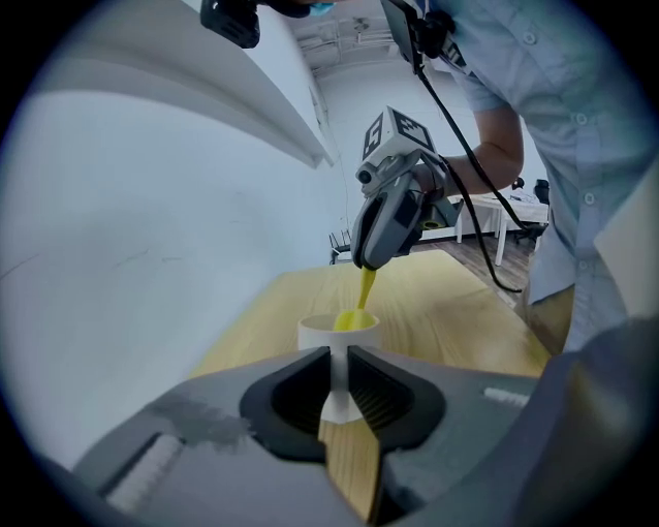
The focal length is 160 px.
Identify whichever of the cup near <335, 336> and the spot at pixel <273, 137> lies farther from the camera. the spot at pixel <273, 137>
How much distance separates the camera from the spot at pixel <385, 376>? about 6.0 cm
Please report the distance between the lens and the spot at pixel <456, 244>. about 189.4 cm
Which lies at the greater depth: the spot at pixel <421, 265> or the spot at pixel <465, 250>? the spot at pixel <465, 250>
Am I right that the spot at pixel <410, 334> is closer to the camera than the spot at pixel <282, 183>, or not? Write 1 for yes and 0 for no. 1
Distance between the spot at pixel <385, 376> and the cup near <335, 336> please about 4.9 cm
